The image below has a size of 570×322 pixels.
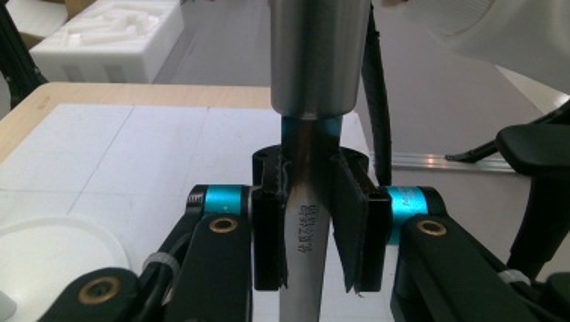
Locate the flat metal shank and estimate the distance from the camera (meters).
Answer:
(303, 233), 0.101 meters

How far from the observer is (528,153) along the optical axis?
41.0 centimetres

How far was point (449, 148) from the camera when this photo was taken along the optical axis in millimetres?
1487

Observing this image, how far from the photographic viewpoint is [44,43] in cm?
167.9

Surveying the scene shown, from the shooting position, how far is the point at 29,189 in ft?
1.299

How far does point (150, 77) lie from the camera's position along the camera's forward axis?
177.1cm

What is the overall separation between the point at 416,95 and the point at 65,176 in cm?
176.5

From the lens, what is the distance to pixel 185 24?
2.457m

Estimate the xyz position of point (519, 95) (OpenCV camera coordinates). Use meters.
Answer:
(1.321, -0.367, 1.874)

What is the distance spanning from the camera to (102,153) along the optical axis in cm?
45.1

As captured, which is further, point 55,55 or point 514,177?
point 55,55

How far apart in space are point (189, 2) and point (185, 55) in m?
1.080

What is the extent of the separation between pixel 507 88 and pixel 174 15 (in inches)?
83.51

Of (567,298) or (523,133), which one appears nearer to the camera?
(567,298)

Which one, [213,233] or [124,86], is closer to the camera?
[213,233]

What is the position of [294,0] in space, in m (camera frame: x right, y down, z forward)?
(0.002, -0.036, 0.074)

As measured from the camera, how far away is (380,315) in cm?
30.6

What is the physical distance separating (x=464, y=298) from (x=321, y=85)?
54mm
